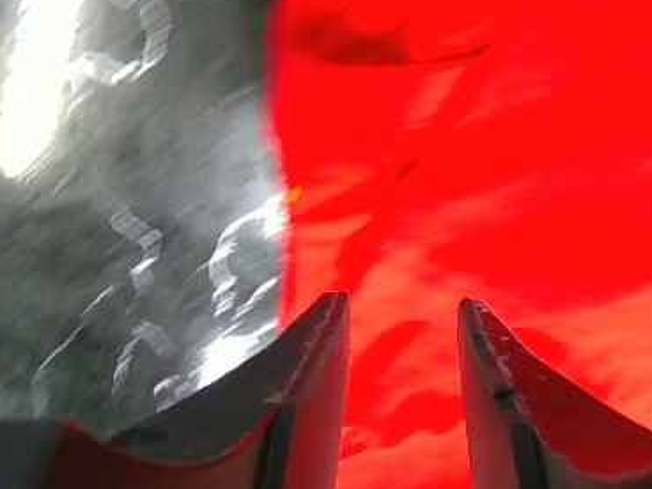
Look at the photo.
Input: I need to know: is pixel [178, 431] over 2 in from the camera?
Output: Yes.
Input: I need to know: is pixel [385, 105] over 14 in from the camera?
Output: No.
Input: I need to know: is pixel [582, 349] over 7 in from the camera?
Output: Yes.
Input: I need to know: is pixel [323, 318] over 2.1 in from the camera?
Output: Yes.
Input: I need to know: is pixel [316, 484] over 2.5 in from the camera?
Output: Yes.
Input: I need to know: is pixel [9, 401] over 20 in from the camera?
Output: No.
